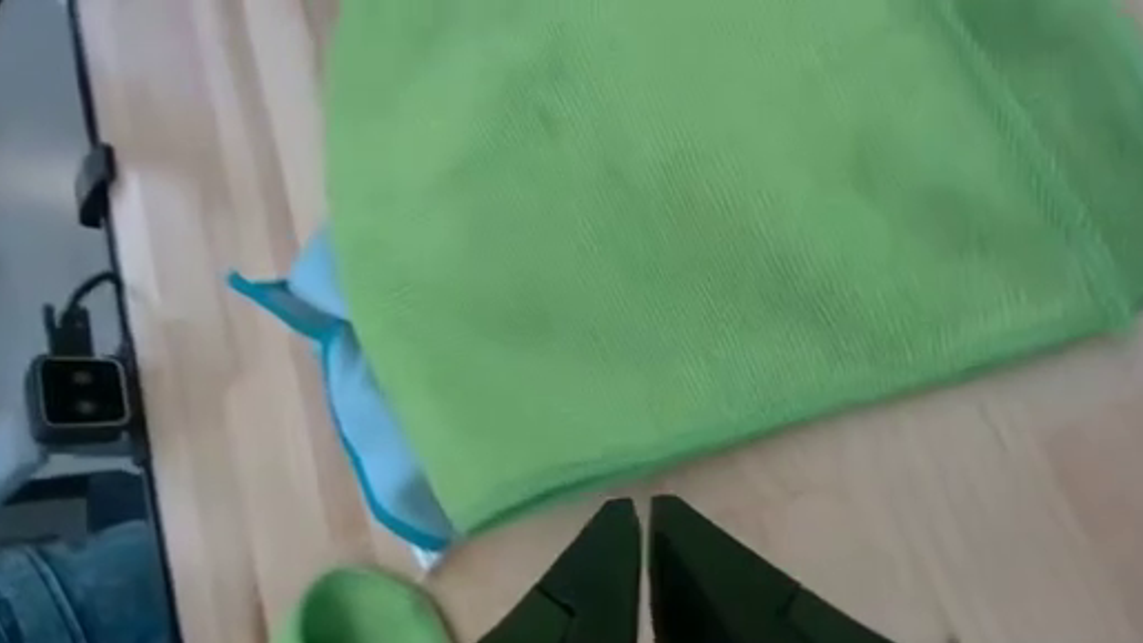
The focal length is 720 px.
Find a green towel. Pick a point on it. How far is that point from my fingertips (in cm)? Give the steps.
Where the fingertips would meet: at (637, 524), depth ≈ 10.9 cm
Green towel: at (715, 213), depth ≈ 17.9 cm
Ahead = object depth - fingertip depth = 17.9 - 10.9 = 7.0 cm
Right of the fingertips ≈ 2.7 cm
Down from the fingertips ≈ -6.6 cm
Total distance = √(ahead² + right² + down²) = √(7.0² + 2.7² + (-6.6)²) = 10.0 cm
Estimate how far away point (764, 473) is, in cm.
19.3
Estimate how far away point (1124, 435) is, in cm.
14.6
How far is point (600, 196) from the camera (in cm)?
19.2
